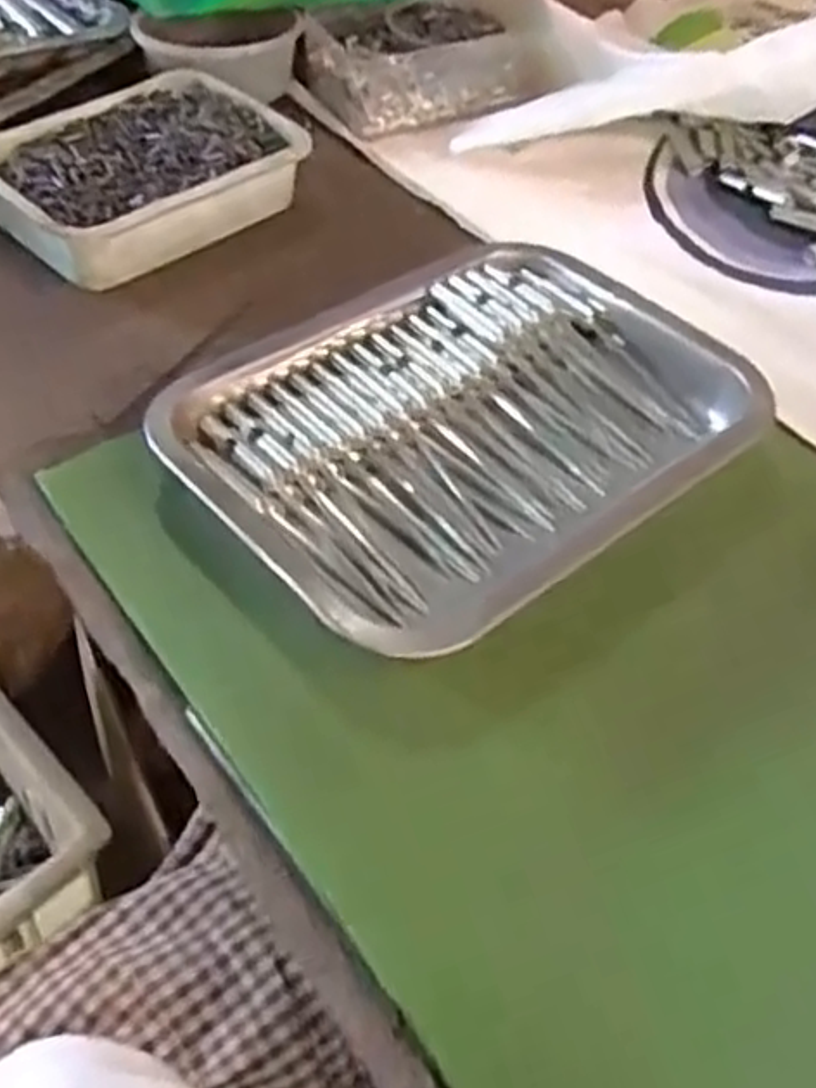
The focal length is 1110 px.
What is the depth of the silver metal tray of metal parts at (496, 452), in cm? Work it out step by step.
Edges: (274, 575), (659, 305)
Physical size ≈ 21.9 cm
Size in the image = √((659 - 274)² + (575 - 305)²) = 470 px
Distance = focal length × physical size / size in the image = 1110 × 21.9 / 470 = 51.7 cm
